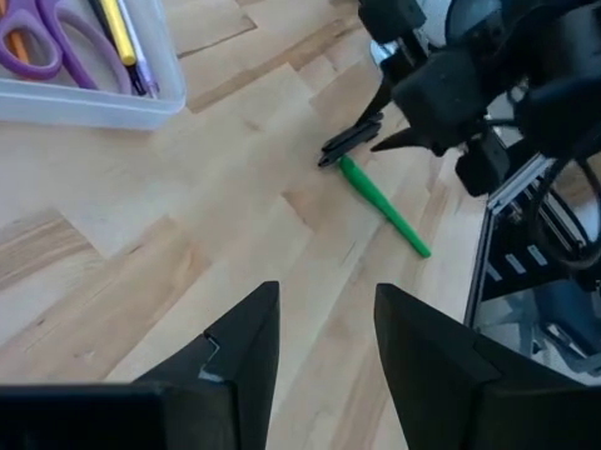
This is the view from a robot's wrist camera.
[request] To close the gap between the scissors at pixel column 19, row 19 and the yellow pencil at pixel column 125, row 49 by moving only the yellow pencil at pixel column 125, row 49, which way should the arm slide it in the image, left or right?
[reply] Left.
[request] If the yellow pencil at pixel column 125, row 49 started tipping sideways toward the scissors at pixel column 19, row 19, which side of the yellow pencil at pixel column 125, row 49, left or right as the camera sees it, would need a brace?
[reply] Left.
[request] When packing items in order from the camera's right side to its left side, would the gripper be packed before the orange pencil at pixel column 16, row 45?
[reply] Yes.
